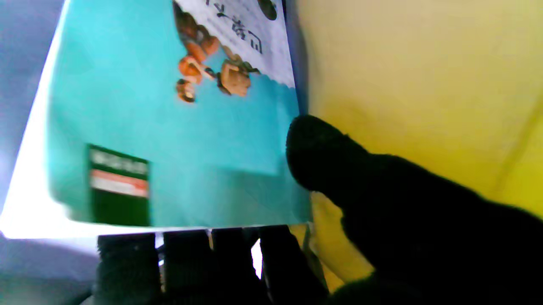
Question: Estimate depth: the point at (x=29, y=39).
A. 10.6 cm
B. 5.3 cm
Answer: A

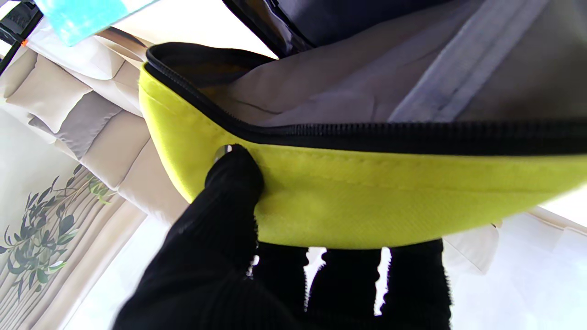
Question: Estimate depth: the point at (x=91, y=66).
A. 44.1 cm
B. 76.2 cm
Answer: B

